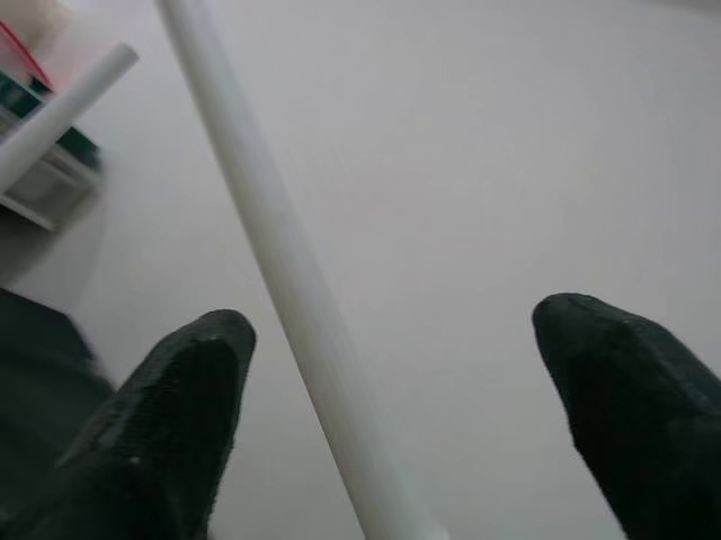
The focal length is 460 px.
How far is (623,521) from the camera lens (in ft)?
0.23

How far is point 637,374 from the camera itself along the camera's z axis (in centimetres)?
6.9

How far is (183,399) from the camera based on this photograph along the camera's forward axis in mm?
69

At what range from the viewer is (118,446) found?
58 millimetres

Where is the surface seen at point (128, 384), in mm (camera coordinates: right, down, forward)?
(-37, 18, 70)

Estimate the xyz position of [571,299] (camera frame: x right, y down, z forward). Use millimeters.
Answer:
(40, 6, 91)

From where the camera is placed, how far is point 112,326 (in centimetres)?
80.0

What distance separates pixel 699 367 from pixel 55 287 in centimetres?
101.3

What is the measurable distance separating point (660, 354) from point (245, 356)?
0.238 ft

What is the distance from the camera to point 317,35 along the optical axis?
33.71 inches

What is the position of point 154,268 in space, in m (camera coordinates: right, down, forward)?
(-0.386, 0.000, 0.815)

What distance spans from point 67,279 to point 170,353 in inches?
37.18

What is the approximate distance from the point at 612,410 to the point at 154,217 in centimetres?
90.4

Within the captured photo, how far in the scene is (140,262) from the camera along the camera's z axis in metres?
0.83

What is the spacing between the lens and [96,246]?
2.827 feet

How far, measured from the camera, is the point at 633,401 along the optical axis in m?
0.07

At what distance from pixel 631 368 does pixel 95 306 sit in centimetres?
92.4
